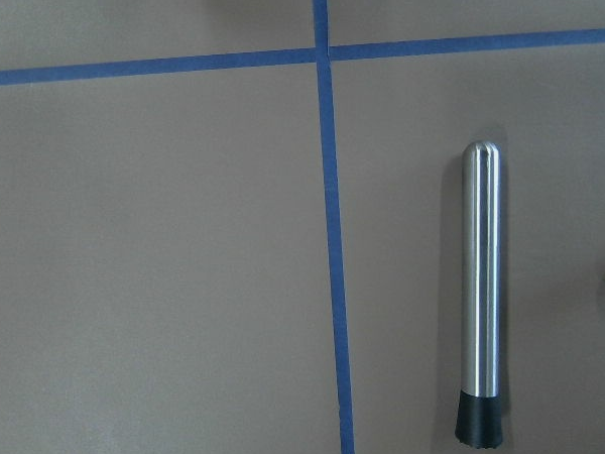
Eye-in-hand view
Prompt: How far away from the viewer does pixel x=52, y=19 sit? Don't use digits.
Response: thirty-three centimetres

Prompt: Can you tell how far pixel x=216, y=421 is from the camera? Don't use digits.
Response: thirty-five centimetres

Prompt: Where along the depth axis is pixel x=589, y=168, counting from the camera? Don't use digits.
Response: thirty-three centimetres

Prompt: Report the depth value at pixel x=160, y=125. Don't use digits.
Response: thirty-three centimetres

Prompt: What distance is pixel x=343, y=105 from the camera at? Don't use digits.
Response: thirty-three centimetres

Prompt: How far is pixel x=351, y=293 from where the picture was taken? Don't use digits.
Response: thirty-four centimetres

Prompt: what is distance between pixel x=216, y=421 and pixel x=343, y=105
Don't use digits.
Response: twenty-five centimetres

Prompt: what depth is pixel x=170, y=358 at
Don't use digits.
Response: thirty-four centimetres

